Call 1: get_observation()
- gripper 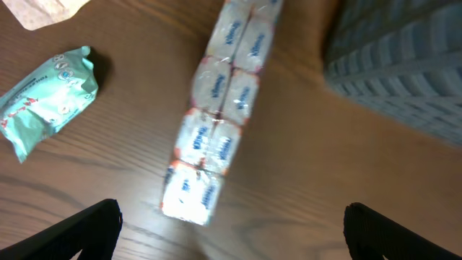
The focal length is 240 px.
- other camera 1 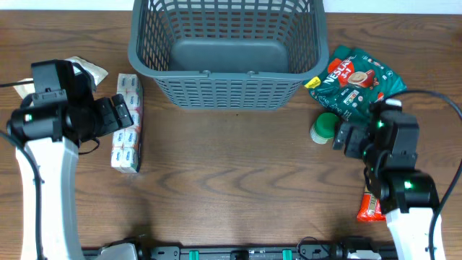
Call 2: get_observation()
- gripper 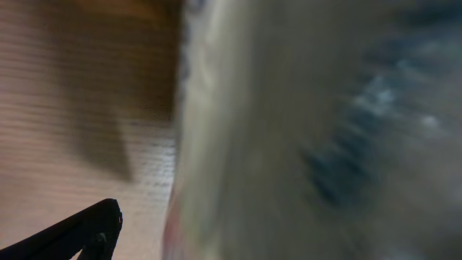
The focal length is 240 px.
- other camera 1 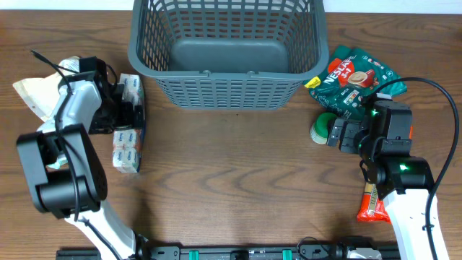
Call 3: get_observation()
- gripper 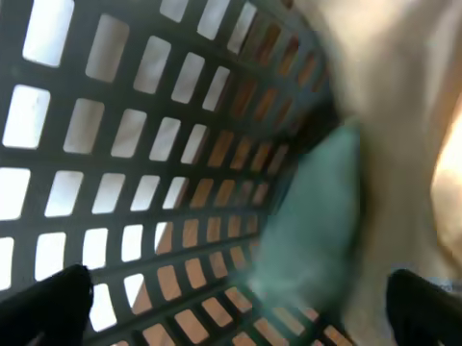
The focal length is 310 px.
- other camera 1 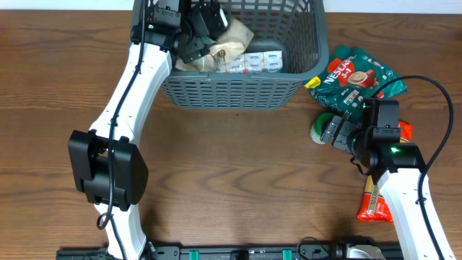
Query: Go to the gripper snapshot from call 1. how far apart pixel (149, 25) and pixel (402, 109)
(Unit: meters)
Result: 0.285
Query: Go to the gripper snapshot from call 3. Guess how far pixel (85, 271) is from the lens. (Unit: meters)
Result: 0.095
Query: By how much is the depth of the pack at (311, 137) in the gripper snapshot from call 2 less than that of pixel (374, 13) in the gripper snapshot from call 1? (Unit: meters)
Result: 0.102
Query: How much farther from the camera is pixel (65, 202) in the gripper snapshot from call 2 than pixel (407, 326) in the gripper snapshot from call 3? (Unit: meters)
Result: 0.029
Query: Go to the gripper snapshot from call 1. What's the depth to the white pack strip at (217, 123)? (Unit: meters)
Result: 0.235
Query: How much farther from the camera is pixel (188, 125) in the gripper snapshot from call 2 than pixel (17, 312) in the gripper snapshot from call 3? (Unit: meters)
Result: 0.030
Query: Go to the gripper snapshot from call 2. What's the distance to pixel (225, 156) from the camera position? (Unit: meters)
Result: 0.103
